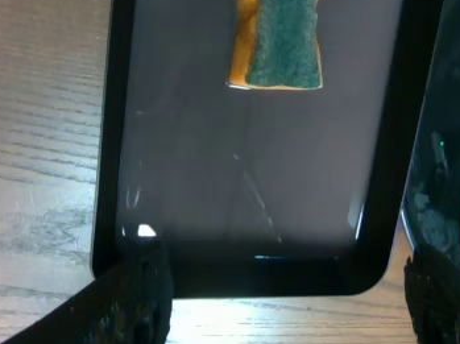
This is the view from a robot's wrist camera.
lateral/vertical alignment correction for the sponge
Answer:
Left: 0.5 centimeters and up: 1.7 centimeters.
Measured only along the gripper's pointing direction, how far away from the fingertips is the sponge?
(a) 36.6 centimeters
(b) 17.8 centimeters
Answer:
b
